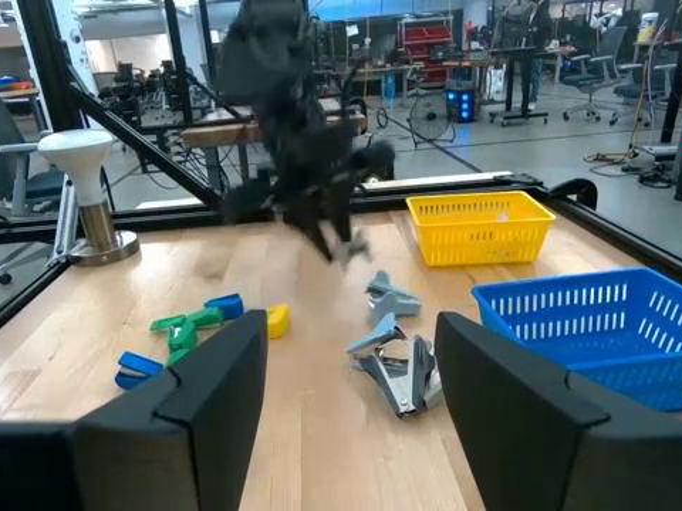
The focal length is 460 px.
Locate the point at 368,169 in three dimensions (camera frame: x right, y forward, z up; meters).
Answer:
(0.028, 0.486, 0.090)

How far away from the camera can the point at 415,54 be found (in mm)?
3724

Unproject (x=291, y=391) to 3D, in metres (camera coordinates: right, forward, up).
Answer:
(-0.039, 0.361, -0.106)

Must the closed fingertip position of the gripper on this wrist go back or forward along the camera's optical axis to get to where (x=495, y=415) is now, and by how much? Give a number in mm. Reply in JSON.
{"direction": "back", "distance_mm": 30}

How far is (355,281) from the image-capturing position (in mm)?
530

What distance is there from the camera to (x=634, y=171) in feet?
11.806

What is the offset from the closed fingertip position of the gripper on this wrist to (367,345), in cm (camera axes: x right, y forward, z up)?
(1.6, 26.5, -5.4)

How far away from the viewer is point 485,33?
382.6 centimetres

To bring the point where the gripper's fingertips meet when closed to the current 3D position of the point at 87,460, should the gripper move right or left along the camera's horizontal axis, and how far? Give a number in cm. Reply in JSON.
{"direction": "left", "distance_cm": 2.5}

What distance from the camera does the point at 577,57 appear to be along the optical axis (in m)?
4.095

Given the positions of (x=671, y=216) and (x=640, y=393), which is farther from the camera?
(x=671, y=216)

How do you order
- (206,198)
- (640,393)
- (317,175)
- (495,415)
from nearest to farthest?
(495,415), (640,393), (317,175), (206,198)

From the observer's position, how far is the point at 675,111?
3.641 m

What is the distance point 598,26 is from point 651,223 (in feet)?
6.939

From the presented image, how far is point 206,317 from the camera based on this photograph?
445 millimetres

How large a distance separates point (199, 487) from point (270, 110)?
1.299ft

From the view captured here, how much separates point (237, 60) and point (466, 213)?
0.372 meters

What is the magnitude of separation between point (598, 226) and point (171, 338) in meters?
0.540

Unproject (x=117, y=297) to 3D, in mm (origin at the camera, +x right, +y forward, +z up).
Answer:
(-263, 526, -49)

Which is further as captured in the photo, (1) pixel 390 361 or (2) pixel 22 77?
(2) pixel 22 77

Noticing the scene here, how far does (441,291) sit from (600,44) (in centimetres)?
448.3

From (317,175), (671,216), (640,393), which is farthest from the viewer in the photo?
(671,216)

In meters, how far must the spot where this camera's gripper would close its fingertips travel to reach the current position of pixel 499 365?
0.038

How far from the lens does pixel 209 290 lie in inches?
20.96

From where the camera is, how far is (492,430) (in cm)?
8.1

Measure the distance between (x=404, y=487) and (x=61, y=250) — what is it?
0.589m

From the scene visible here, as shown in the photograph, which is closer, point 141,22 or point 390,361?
point 390,361
